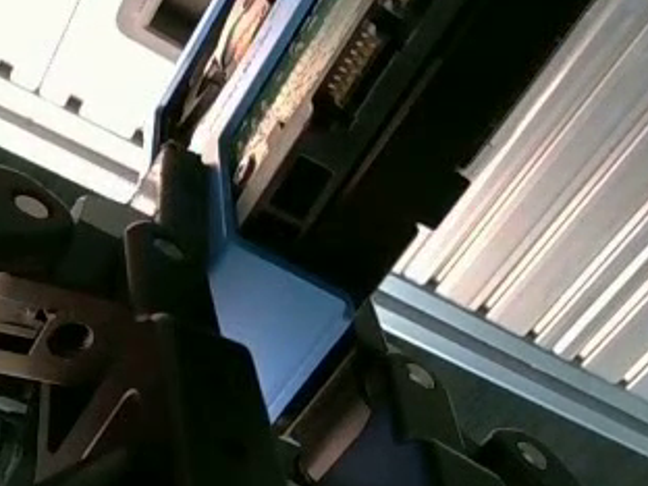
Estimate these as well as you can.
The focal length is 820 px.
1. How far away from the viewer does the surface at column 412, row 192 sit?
0.122 m
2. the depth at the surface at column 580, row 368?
0.559 m
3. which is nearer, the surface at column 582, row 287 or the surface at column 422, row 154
the surface at column 422, row 154
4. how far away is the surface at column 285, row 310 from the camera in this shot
0.128 m
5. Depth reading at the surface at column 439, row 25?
0.113 m
